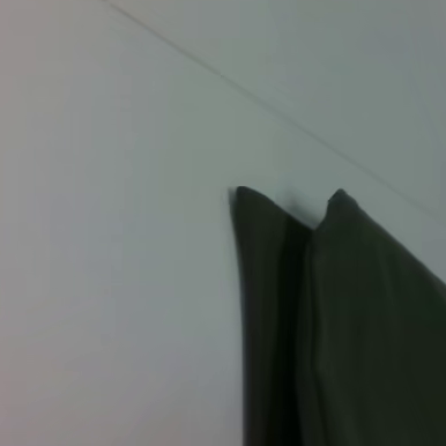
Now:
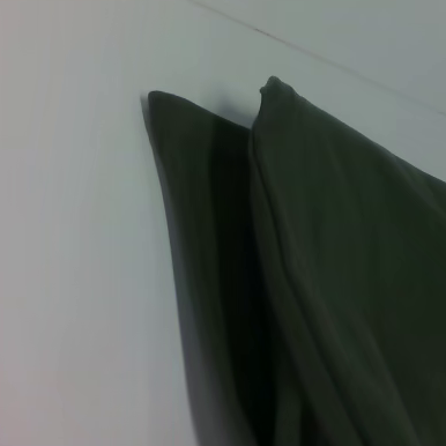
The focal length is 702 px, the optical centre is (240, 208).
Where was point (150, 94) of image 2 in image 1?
[238, 188]
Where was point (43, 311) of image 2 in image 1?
[141, 369]
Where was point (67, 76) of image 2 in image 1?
[174, 165]
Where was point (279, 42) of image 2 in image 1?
[341, 154]
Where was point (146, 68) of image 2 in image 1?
[234, 165]
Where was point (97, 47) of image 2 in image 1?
[199, 142]
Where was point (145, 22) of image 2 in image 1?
[236, 124]
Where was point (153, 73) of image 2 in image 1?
[239, 170]
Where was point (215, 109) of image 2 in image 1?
[286, 207]
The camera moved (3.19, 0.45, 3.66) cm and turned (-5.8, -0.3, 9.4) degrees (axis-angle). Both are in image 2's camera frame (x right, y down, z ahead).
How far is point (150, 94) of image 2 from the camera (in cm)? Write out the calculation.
Same point in image 1: (238, 188)
Lens distortion: small
Corrected for the turn = (238, 188) rotated by (5.8, 0.3, -9.4) degrees = (233, 117)
Shift in x = 233 - 150 = 83 px
Pixels from centre = 233 - 240 = -7 px
Depth = (focal length * move right - pixels from centre * move ahead) / shift = (702 * 3.19 - (-7) * 3.66) / 83 = (2239.38 - (-25.62)) / 83 = 2265 / 83 = 27.3 cm
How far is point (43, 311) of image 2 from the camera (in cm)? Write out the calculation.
Same point in image 1: (141, 369)
Lens distortion: small
Corrected for the turn = (141, 369) rotated by (5.8, 0.3, -9.4) degrees = (168, 309)
Shift in x = 168 - 43 = 125 px
Pixels from centre = 168 - 240 = -72 px
Depth = (focal length * move right - pixels from centre * move ahead) / shift = (702 * 3.19 - (-72) * 3.66) / 125 = (2239.38 - (-263.52)) / 125 = 2502.9 / 125 = 20.0 cm
